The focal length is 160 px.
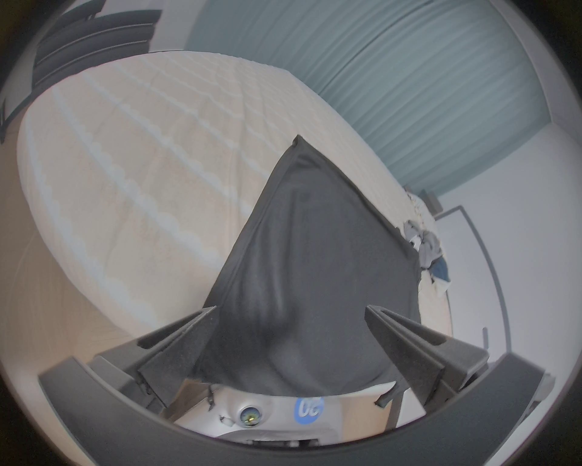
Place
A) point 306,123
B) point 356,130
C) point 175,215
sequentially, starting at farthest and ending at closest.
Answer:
point 356,130 → point 306,123 → point 175,215

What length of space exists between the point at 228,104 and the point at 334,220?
31.2 centimetres

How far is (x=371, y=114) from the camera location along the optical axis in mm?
1092

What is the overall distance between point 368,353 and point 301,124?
564mm

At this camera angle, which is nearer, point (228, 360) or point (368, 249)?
point (228, 360)

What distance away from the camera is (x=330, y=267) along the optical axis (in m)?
0.22

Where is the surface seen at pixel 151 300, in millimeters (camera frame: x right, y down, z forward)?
(-113, 55, 97)

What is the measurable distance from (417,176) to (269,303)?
6.595 feet

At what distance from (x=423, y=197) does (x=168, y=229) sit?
222.8 cm

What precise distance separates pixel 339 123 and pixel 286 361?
97.7 cm

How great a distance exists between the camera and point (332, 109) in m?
0.85

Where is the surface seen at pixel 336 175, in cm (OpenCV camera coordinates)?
(11.2, -13.8, 35.6)

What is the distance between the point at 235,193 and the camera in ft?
0.61

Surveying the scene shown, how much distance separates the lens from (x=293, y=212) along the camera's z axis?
0.714 ft

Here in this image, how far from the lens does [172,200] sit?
13.6cm

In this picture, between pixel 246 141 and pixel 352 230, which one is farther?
pixel 352 230

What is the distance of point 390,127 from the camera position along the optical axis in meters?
1.12

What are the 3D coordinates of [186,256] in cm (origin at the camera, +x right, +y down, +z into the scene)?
(-9.4, 2.1, 12.7)

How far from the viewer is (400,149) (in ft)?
4.06

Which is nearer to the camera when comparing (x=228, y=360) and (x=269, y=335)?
(x=228, y=360)

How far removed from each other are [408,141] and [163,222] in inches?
72.44

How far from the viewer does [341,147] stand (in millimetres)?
515

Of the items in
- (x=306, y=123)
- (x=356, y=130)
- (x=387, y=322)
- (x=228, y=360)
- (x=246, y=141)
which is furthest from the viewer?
(x=356, y=130)
